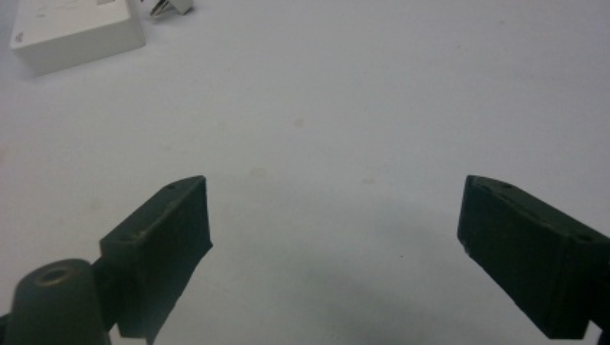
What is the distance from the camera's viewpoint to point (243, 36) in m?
0.27

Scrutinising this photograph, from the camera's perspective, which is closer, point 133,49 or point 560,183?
point 560,183

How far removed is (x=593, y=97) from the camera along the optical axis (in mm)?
189

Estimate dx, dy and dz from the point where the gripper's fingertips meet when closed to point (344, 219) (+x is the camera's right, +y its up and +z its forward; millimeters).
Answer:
(10, -16, 38)

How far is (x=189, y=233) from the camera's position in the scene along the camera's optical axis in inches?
3.25

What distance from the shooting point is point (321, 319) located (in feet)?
0.40

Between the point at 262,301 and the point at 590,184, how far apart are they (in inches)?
6.53

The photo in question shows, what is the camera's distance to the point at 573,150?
0.17 m

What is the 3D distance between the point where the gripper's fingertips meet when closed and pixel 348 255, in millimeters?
42

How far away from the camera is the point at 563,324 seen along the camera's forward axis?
65 mm

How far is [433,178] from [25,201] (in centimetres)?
22.0

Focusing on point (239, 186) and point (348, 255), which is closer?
point (348, 255)

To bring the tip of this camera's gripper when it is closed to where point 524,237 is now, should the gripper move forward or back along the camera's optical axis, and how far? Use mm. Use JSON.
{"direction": "back", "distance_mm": 41}

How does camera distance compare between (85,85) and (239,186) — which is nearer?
(239,186)

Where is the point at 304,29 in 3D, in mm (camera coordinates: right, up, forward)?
(0, 122, 266)

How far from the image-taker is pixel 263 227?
150mm

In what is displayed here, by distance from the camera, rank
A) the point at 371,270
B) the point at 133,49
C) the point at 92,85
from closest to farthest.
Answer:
the point at 371,270, the point at 92,85, the point at 133,49

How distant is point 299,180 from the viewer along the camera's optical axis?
0.17 metres

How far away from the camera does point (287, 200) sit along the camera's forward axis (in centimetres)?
15.9

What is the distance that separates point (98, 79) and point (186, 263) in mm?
228

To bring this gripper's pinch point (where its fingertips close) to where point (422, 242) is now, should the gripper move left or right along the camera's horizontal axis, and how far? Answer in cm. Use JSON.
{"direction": "right", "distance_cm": 4.4}

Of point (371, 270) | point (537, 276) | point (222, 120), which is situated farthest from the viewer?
point (222, 120)

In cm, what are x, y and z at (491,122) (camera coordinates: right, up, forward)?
(10.9, 2.9, 18.2)

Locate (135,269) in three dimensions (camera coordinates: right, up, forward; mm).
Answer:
(-34, -20, 63)

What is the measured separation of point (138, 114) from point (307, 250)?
152 mm

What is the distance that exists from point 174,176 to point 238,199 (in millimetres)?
42

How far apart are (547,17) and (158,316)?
0.33 meters
